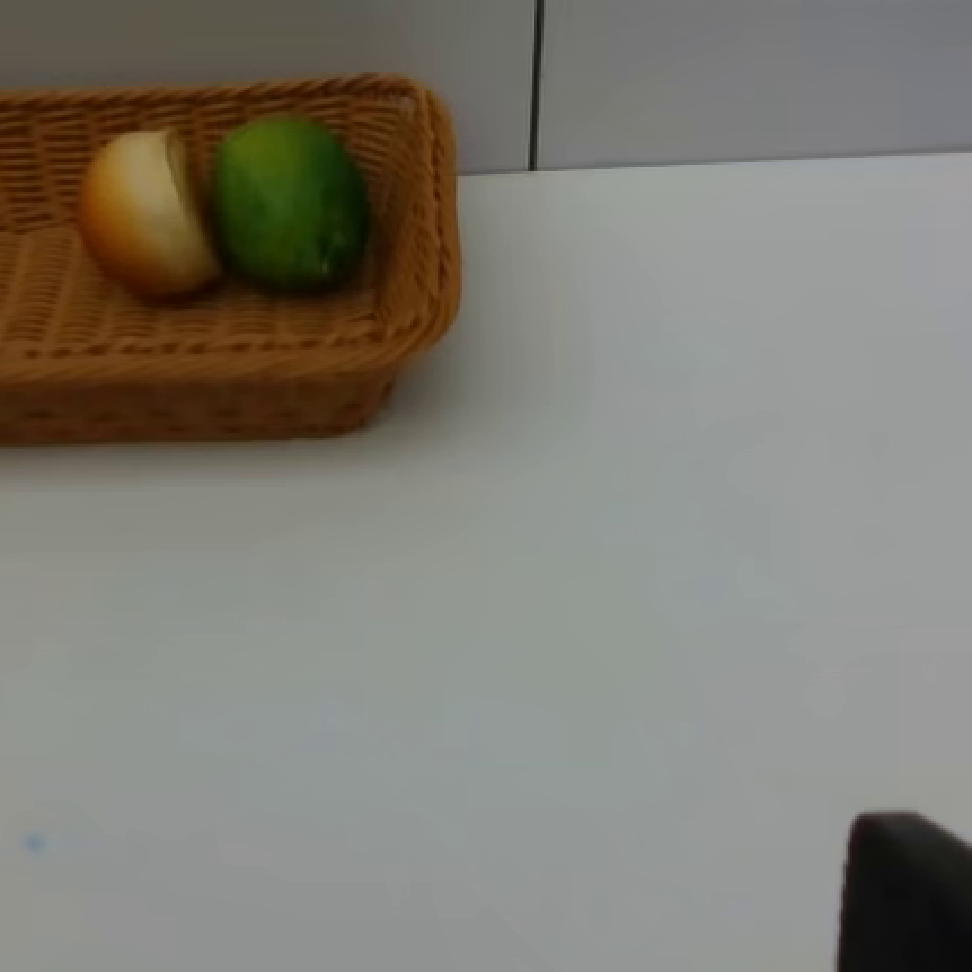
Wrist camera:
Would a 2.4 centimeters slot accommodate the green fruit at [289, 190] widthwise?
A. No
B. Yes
A.
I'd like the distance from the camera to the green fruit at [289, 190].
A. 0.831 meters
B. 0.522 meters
B.
